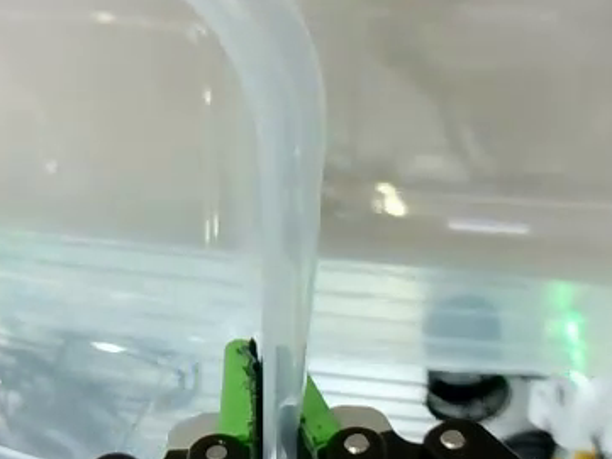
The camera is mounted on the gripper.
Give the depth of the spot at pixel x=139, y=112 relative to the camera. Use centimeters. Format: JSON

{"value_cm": 33.4}

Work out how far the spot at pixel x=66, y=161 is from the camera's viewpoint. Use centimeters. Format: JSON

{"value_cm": 36.1}

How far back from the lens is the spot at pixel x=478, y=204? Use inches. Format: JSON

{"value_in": 14.7}

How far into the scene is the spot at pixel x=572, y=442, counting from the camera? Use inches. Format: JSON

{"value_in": 20.8}

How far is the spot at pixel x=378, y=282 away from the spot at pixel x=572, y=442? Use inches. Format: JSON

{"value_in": 11.2}

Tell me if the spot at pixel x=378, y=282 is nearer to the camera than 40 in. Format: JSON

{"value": true}

